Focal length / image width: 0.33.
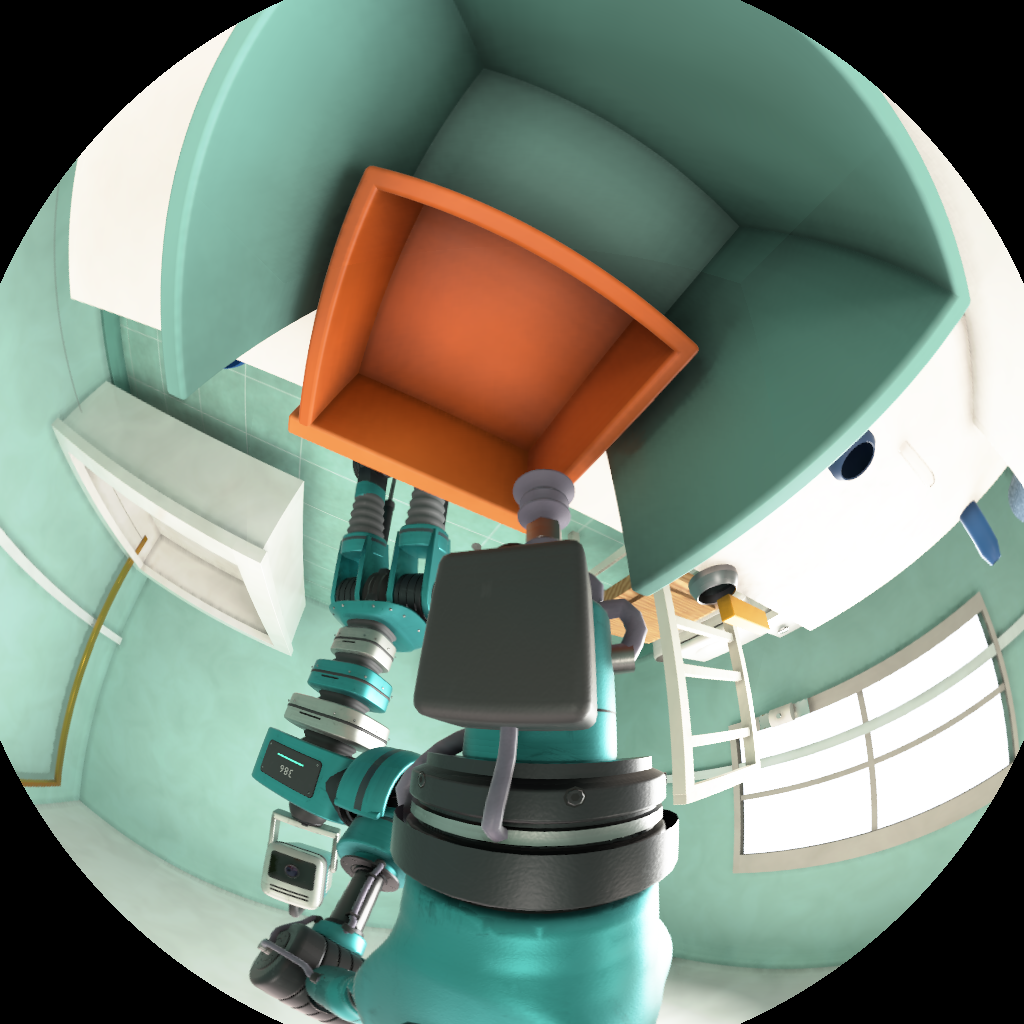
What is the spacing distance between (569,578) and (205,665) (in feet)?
11.01

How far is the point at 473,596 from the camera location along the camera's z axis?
0.207ft

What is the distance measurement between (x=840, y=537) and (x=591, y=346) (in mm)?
436

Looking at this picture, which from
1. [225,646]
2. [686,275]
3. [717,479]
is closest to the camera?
[717,479]

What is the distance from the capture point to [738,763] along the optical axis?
1446mm

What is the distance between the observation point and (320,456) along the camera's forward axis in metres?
1.44

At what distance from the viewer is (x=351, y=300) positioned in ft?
0.36

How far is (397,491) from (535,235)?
5.277 ft

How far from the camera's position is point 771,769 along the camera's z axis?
122.5cm

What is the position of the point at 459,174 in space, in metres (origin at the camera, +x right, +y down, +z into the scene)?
(-0.027, -0.171, 0.109)

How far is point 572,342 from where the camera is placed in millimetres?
161

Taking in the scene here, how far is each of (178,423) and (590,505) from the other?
1924mm

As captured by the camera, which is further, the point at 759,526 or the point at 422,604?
the point at 422,604

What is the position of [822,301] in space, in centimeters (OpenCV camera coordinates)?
(10.4, -7.0, 6.2)

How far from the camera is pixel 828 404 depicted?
0.198ft

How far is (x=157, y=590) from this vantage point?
179.1 cm

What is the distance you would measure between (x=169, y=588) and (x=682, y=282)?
3271 mm

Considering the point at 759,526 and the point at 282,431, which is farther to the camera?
the point at 282,431

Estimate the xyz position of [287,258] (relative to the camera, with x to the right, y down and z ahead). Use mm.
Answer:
(-77, -87, 74)

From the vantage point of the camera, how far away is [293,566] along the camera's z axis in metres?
1.63

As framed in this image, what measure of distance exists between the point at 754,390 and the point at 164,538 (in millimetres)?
3536

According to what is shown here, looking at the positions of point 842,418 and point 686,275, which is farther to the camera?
point 686,275

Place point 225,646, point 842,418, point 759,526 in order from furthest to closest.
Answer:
point 225,646 > point 759,526 > point 842,418
